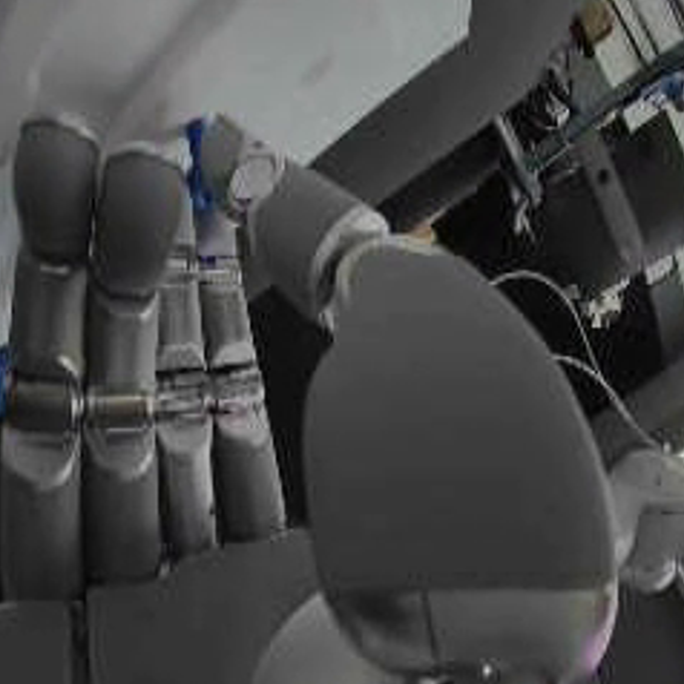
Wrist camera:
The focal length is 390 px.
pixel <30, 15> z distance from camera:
5 cm
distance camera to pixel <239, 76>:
11 cm
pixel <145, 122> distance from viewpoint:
10 cm
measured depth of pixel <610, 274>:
103 cm
